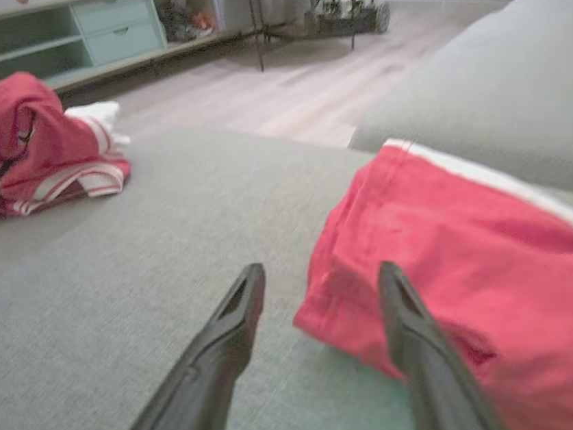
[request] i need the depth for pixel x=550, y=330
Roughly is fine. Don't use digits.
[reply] eleven centimetres
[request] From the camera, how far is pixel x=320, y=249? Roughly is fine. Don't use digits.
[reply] eighteen centimetres
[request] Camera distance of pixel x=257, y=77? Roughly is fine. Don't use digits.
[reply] two hundred three centimetres
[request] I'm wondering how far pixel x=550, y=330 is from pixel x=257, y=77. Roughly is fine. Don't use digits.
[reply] two hundred eleven centimetres
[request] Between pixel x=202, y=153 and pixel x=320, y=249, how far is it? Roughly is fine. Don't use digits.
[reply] twenty-nine centimetres
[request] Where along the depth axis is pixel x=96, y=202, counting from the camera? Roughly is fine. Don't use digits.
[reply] thirty-seven centimetres
